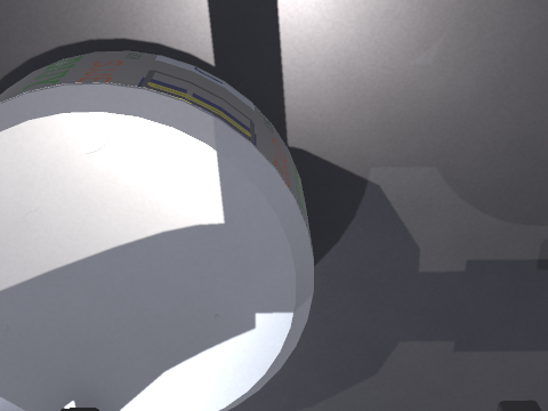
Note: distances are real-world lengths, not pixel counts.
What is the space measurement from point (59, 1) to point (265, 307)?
3.15 inches

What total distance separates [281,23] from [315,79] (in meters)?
0.015

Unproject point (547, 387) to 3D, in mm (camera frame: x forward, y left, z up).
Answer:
(196, -78, -52)

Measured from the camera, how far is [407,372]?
0.632 feet

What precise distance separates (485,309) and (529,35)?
73 millimetres

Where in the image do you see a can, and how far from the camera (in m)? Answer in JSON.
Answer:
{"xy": [115, 240], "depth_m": 0.132}

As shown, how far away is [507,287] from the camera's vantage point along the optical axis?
0.593ft

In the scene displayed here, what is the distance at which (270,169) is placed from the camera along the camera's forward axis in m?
0.130

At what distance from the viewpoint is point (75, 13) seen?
0.147m

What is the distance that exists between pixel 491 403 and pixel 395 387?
0.029m

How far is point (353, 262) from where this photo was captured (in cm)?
17.6

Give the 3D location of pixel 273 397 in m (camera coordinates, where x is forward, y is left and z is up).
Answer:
(0.195, 0.000, -0.056)

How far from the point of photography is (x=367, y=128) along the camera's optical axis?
16.1cm

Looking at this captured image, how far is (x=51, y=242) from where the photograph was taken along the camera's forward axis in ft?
0.434

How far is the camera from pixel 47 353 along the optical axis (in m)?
0.144
